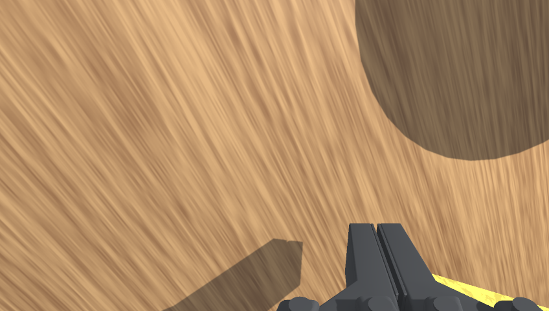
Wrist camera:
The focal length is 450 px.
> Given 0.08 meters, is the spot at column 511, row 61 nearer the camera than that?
Nope.
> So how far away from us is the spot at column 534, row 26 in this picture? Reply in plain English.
Somewhere near 0.127 meters.
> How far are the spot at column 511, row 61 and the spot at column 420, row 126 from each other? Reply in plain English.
Close to 0.032 meters.
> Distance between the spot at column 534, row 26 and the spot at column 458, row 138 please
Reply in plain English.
I'd say 0.037 meters.
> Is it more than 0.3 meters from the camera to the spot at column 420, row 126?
Nope.
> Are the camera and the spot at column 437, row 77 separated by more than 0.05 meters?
Yep.
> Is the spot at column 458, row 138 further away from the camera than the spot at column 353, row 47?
Yep.
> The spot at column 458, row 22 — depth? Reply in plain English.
It's roughly 0.119 meters from the lens.
